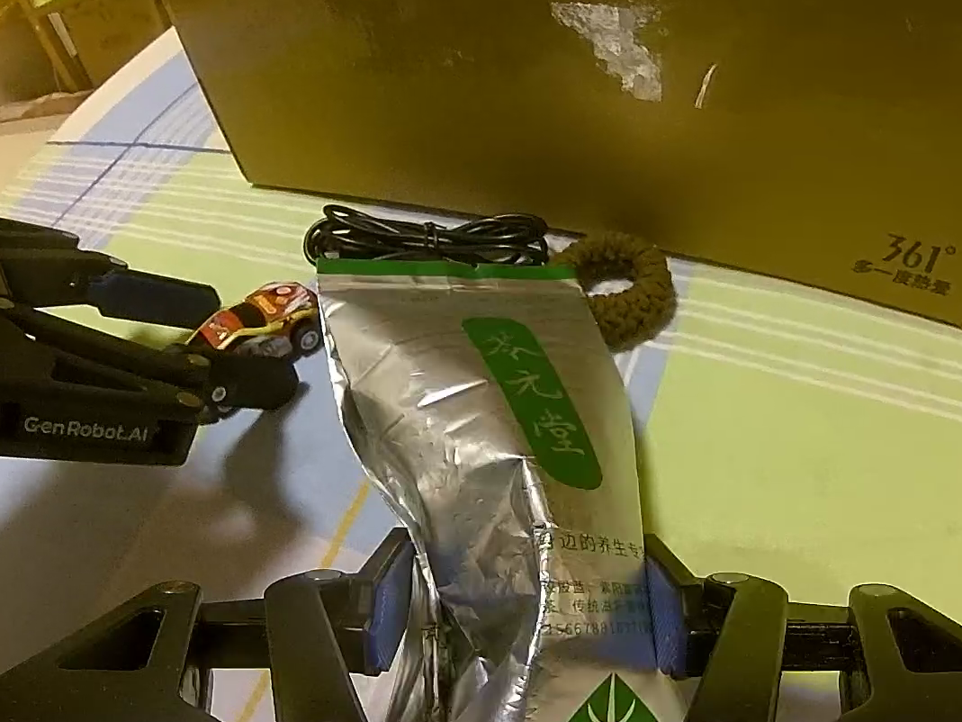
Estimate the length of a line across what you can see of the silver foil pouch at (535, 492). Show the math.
Actual span ≈ 4.7 cm
Edge pixels: (401, 517), (636, 475)
Span in the image = √((636 − 401)² + (517 − 475)²) = 239 px
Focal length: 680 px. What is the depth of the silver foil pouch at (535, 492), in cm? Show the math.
Depth = focal length × actual span / span in the image = 680 × 4.7 / 239 = 13.4 cm
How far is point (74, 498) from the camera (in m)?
0.214
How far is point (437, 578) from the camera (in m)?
0.120
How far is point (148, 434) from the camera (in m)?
0.149
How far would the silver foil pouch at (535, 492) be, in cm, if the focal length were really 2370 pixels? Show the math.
Depth = focal length × actual span / span in the image = 2370 × 4.7 / 239 = 46.6 cm
